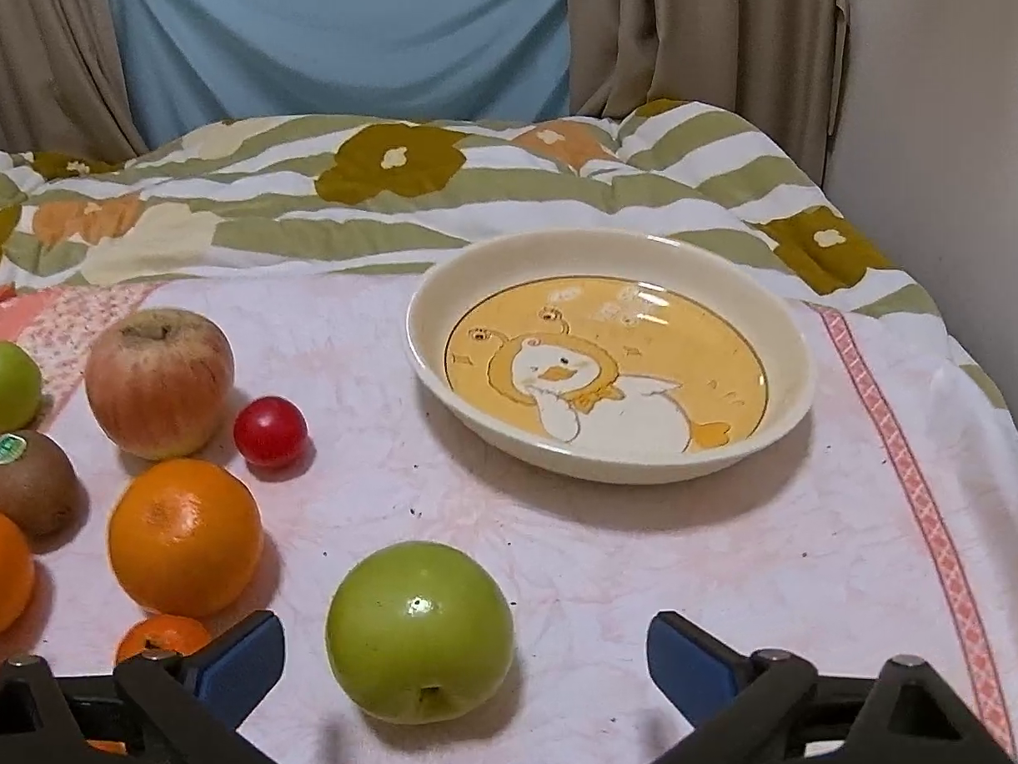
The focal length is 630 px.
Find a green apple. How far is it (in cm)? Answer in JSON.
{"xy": [417, 619], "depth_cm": 16.2}
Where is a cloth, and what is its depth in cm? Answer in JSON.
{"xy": [890, 528], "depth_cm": 22.8}
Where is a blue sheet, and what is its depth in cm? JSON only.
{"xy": [412, 39], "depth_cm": 123.4}
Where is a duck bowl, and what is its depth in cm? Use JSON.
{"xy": [602, 355], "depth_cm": 30.5}
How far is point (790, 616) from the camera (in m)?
0.204
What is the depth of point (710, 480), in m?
0.251
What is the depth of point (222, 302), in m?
0.374
